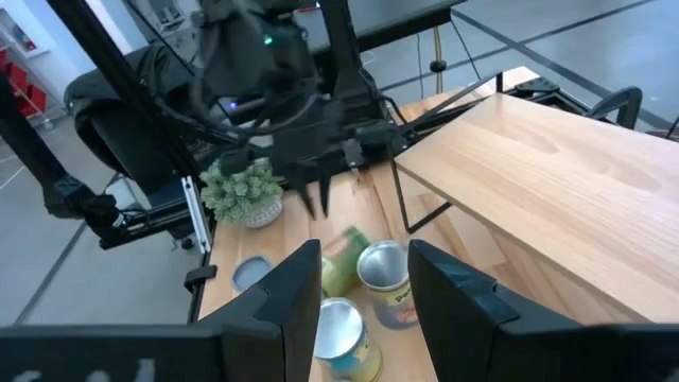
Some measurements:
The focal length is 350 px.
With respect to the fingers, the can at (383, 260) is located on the right.
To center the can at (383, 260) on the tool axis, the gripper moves 4.4 cm right and 16.4 cm down.
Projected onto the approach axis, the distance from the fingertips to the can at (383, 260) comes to 25.9 cm.
